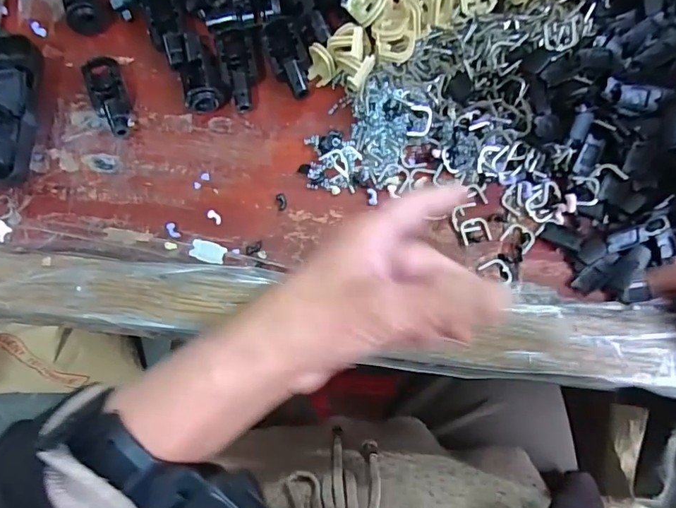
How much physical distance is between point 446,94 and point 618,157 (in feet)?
0.374

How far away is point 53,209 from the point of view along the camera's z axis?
321 millimetres

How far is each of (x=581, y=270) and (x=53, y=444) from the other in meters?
0.309

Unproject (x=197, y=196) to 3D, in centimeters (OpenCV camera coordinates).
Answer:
(-10.0, -4.0, 32.3)

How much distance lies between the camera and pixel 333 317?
177 mm

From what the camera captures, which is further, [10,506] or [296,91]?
[296,91]

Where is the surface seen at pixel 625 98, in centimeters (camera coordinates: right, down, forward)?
(17.3, -9.2, 31.4)

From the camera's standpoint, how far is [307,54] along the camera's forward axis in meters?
0.332

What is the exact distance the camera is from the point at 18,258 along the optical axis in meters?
0.299

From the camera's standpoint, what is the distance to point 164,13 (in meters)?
0.340

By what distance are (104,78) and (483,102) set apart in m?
0.266

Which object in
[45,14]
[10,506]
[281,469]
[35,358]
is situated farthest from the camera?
[35,358]

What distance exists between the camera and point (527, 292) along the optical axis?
1.012ft

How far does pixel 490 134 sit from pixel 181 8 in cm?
23.5

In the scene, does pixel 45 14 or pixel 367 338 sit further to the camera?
pixel 45 14

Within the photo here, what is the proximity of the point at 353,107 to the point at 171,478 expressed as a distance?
25.9cm

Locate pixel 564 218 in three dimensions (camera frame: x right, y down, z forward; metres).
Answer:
(0.144, -0.021, 0.320)

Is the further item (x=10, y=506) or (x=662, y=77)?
(x=662, y=77)

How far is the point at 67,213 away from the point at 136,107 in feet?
0.304

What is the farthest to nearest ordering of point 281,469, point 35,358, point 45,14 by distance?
1. point 35,358
2. point 45,14
3. point 281,469

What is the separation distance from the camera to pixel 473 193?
1.063 ft

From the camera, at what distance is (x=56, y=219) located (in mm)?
319

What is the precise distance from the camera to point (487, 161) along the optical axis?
1.059ft
